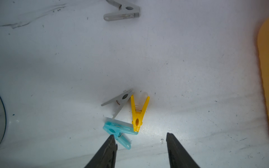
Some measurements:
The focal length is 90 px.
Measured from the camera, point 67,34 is 15.1 cm away.
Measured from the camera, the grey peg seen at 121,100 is 15.0 cm away.
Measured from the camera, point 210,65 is 15.6 cm away.
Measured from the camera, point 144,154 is 16.4 cm away.
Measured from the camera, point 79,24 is 15.0 cm away.
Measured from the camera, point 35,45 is 15.1 cm away.
